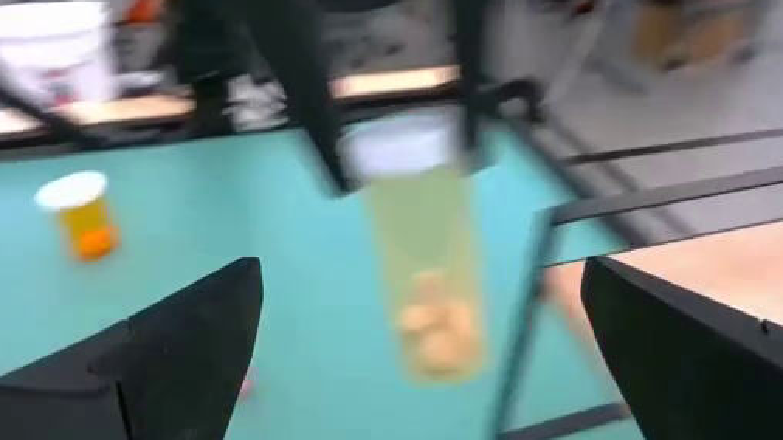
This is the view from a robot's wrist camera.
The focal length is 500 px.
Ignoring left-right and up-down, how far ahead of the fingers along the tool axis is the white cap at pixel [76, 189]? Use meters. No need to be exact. 0.31 meters
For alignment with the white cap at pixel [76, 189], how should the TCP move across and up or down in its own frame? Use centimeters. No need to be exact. 27 centimeters left, 10 centimeters down
